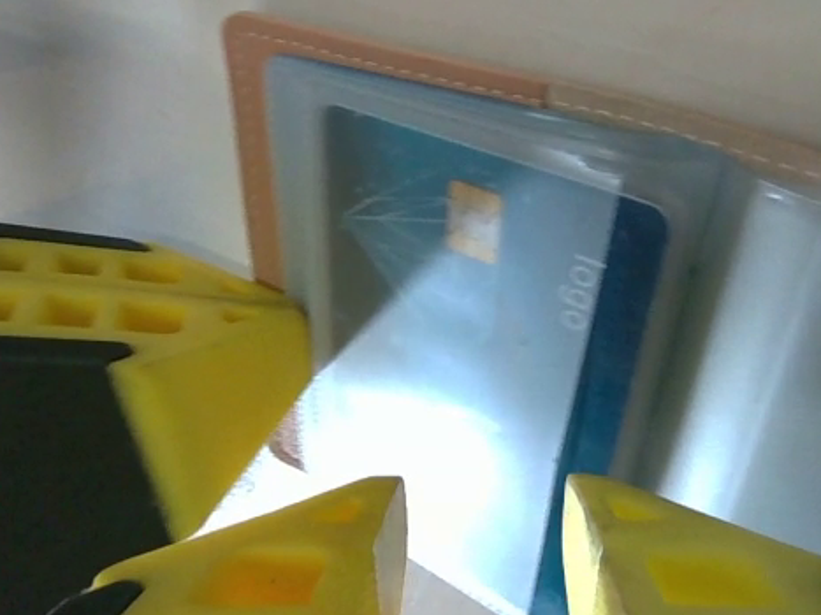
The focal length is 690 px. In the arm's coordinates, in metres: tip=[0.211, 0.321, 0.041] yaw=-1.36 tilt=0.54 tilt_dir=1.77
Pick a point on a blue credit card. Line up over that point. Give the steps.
Blue credit card: pixel (482, 336)
Spot straight below the gripper: (541, 441)
Gap right in the picture ≈ -0.010 m
Gap up in the picture ≈ 0.015 m
Picture right, in the arm's axes = (cos(yaw), sin(yaw)) = (cos(-1.36), sin(-1.36)) = (0.209, -0.978)
Picture up, in the arm's axes = (-sin(yaw), cos(yaw)) = (0.978, 0.209)
Move = gap right · picture right + gap up · picture up = -0.010 · (0.209, -0.978) + 0.015 · (0.978, 0.209) = (0.013, 0.013) m
Target = tip + move = (0.211, 0.321) + (0.013, 0.013) = (0.224, 0.334) m
Length of the move = √(0.013² + 0.013²) = 0.018 m
Lined up already (within 0.02 m)? 0.018 < 0.02, so yes
